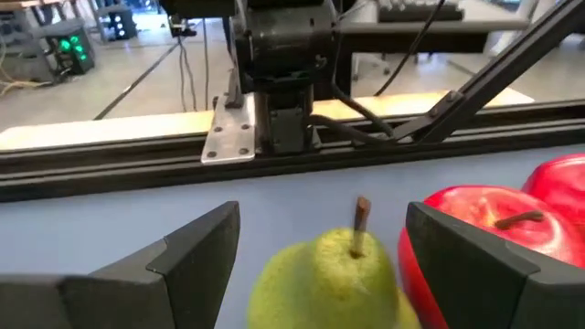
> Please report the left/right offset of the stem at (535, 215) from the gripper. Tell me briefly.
98mm to the right, roughly.
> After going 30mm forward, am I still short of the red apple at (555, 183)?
Yes
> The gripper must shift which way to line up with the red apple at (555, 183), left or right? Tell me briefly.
The answer is right.
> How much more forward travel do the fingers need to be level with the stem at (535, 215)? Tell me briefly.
I'd say 21mm.
